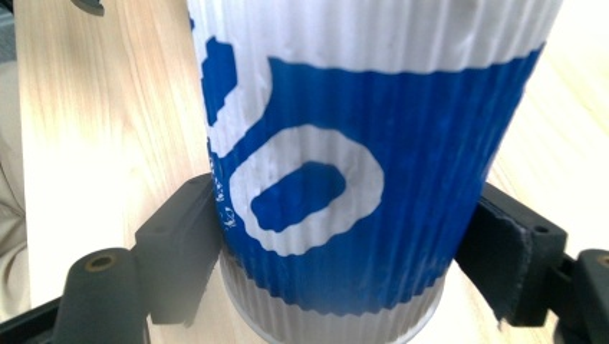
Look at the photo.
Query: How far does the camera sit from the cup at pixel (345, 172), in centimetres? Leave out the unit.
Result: 5.0
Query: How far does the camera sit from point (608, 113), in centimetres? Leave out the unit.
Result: 23.8
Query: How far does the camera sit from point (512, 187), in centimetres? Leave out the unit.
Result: 21.5
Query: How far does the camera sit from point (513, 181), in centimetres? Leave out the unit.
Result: 21.7
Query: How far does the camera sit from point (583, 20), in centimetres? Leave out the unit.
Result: 27.0
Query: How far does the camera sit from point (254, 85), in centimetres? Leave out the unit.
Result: 4.7
